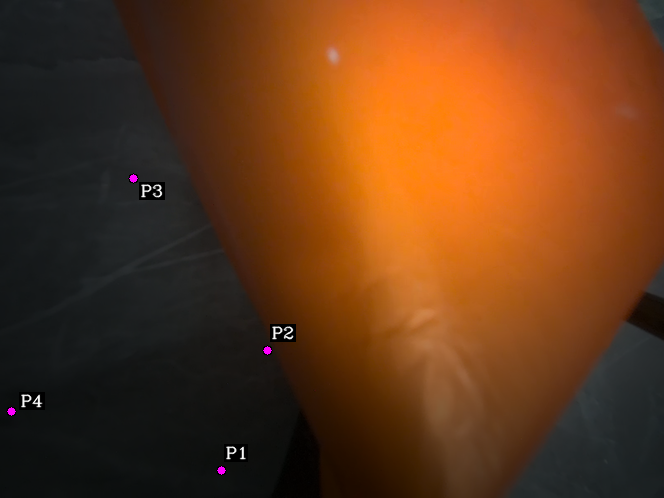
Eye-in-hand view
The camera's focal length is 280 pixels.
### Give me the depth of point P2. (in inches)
3.9 in, roughly.

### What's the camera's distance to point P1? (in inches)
That's 3.3 in.

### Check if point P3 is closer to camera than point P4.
Nope.

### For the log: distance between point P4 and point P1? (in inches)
Around 2.3 in.

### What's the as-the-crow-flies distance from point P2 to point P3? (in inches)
Approximately 2.9 in.

